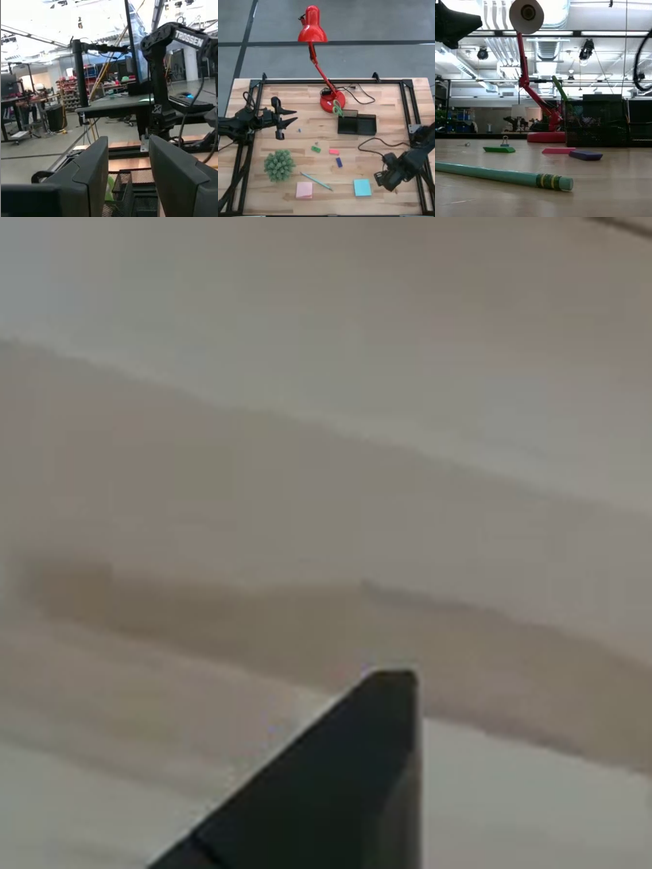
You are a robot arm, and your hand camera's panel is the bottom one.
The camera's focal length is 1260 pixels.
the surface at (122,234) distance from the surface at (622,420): 70mm
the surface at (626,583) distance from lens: 181mm
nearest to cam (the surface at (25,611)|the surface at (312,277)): the surface at (312,277)
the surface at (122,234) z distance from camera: 165mm
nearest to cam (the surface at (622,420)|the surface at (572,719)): the surface at (622,420)
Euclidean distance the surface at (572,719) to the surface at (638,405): 54mm
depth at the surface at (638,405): 166mm
